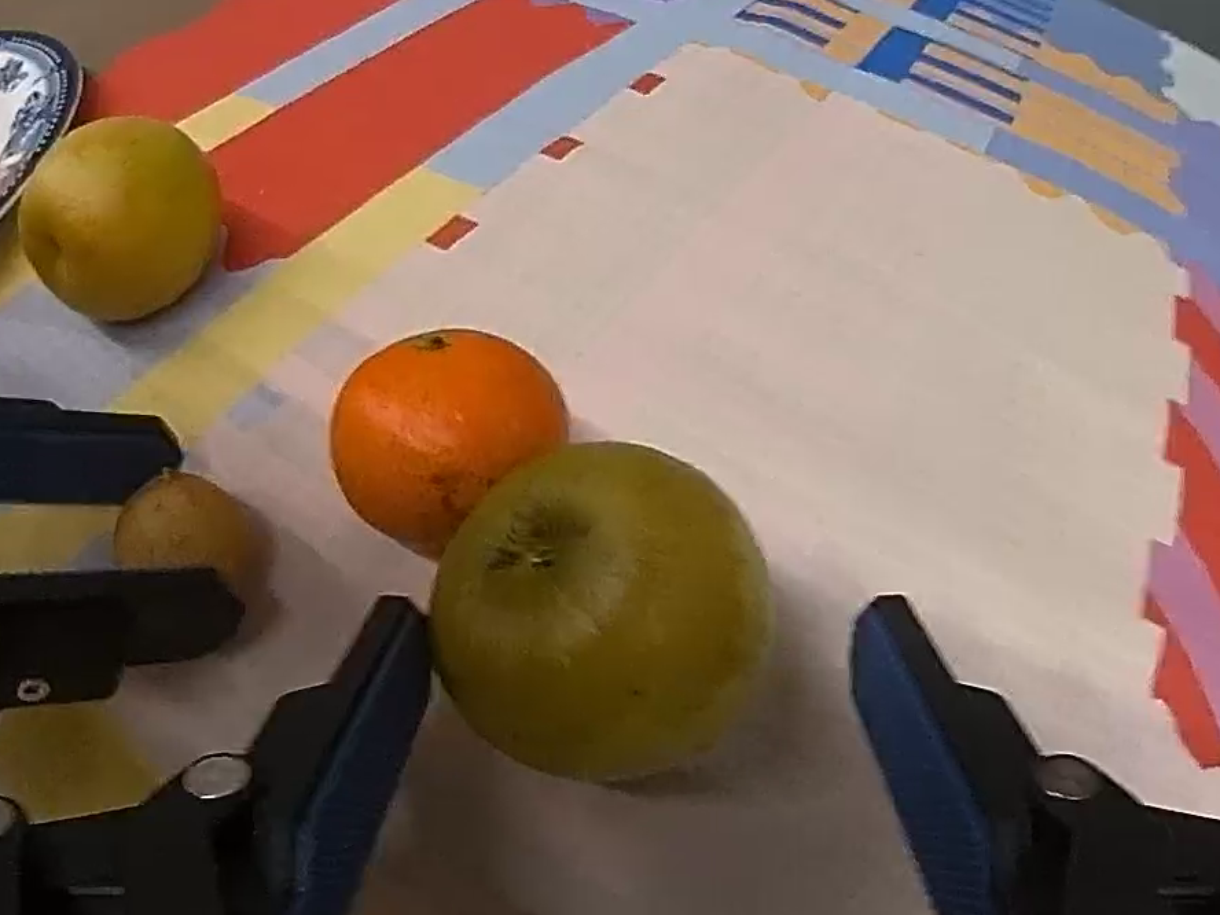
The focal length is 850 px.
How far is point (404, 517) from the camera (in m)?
0.13
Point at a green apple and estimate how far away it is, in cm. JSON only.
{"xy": [601, 605], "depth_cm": 10.0}
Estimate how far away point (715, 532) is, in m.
0.11
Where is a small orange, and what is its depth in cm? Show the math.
Position in the image: (440, 412)
Opposite edges: (349, 503), (521, 349)
Apparent size = sqrt((521 - 349)^2 + (503 - 349)^2) = 231 px
True size: about 3.9 cm
Distance from the camera = focal length * true size / apparent size = 850 * 3.9 / 231 = 14.4 cm
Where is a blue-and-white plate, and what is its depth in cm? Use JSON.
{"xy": [28, 78], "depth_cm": 23.7}
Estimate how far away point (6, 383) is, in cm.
16.3
